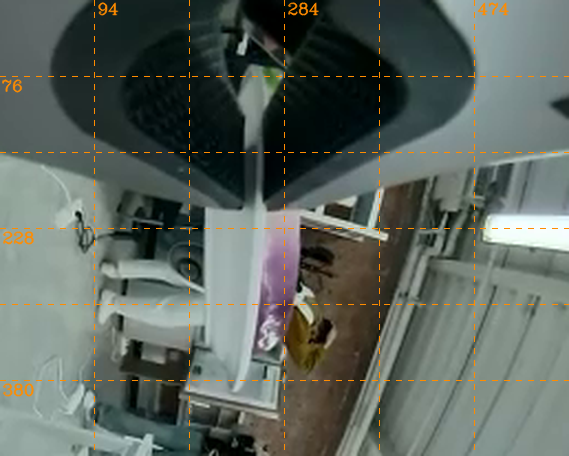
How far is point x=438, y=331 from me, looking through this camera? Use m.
3.06 metres

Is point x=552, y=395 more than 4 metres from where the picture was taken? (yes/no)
no

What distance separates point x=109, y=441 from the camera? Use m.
0.82 metres

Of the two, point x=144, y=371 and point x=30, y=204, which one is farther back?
point x=144, y=371

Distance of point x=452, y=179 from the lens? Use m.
3.17 metres

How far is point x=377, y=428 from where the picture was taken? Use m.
3.24 metres

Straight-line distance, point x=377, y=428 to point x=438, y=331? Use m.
1.31 metres

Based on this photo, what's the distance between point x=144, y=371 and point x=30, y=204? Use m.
2.09 metres

